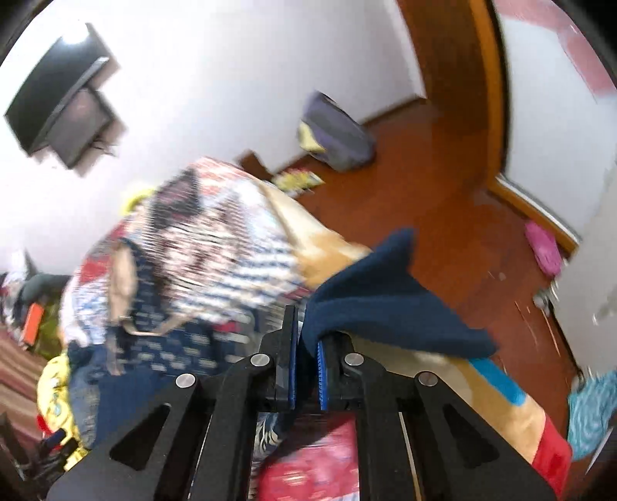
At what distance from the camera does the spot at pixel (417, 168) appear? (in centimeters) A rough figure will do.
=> 104 cm
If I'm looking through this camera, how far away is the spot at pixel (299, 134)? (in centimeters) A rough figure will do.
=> 128 cm
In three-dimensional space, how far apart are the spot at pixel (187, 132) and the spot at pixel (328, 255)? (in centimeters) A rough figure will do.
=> 121 cm
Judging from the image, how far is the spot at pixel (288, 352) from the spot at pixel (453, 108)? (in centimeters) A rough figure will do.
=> 190 cm
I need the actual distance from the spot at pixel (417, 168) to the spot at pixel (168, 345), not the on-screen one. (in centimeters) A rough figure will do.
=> 122 cm
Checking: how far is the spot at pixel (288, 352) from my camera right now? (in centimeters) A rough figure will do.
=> 8 cm
